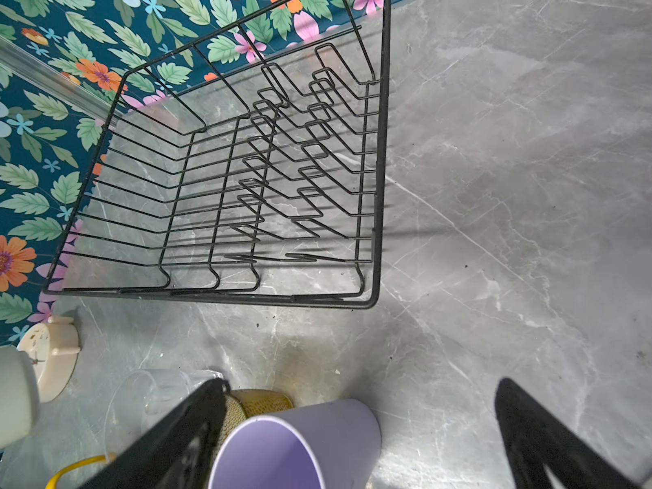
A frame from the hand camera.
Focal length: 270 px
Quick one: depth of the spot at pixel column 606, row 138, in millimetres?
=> ~223 millimetres
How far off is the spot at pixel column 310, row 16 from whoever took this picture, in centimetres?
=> ~46.1 centimetres
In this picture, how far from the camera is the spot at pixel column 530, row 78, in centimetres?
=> ~26.9 centimetres
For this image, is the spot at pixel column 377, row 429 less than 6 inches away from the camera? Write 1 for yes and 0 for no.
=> 0
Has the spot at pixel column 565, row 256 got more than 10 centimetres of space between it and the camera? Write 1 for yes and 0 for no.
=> 1
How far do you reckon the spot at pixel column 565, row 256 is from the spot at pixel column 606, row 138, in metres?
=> ~0.114 metres
